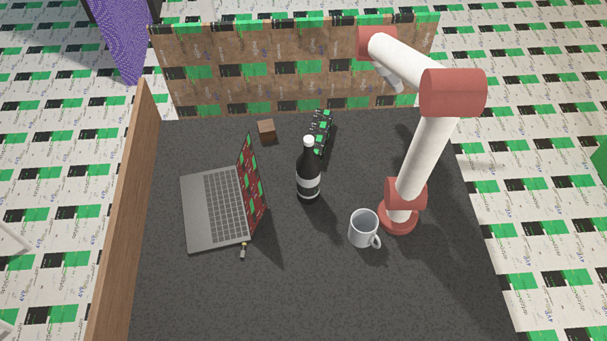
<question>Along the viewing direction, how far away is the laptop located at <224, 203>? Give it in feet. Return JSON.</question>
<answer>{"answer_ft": 4.7}</answer>
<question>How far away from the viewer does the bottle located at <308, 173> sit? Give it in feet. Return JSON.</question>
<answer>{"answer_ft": 4.2}</answer>
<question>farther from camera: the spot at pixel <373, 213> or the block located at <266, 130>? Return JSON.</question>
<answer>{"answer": "block located at <266, 130>"}</answer>
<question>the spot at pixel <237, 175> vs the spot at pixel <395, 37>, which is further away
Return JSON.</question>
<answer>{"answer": "spot at pixel <237, 175>"}</answer>
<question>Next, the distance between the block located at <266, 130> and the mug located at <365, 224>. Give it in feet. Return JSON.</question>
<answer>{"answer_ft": 1.6}</answer>
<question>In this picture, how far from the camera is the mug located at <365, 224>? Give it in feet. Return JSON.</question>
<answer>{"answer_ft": 4.5}</answer>
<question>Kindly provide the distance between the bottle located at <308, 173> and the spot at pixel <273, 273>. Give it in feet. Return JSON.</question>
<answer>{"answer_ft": 1.0}</answer>
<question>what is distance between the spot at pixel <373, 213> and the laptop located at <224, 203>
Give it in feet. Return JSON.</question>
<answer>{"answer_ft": 1.6}</answer>
